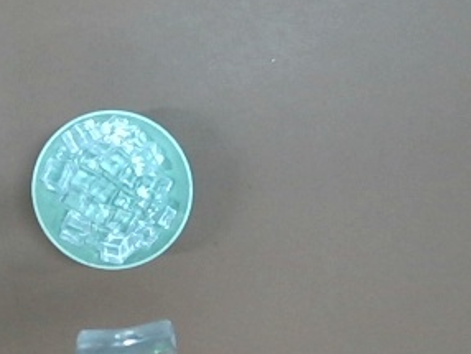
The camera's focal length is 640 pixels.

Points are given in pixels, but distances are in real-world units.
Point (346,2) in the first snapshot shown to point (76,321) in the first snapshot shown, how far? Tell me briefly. Best guess: 15.1 in.
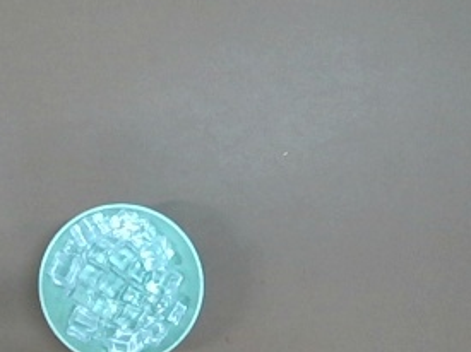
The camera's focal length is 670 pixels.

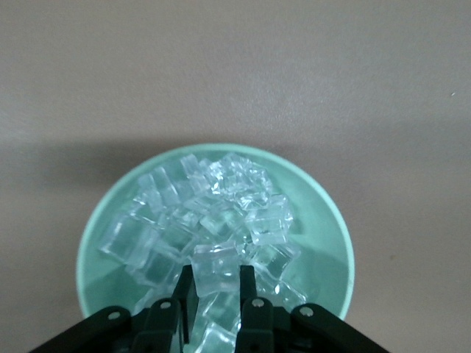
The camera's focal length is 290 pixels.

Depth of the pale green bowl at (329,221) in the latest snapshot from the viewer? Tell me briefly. About 5.6 in from the camera.
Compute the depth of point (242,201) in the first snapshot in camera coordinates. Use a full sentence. The camera is 23.3 in from point (242,201) in the first snapshot.
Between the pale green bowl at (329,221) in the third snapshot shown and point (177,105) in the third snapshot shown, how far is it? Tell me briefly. approx 4.4 in
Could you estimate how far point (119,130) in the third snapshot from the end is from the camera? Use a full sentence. Point (119,130) in the third snapshot from the end sits about 21.1 in away.
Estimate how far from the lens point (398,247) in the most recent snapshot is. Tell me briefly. It's 7.8 in away.
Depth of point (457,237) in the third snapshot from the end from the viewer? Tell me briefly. Its depth is about 24.4 in.
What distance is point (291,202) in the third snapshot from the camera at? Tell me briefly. It's 6.2 in away.
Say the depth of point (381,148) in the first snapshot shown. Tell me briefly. Roughly 23.6 in from the viewpoint.
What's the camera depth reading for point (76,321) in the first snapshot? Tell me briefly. I'd say 23.1 in.
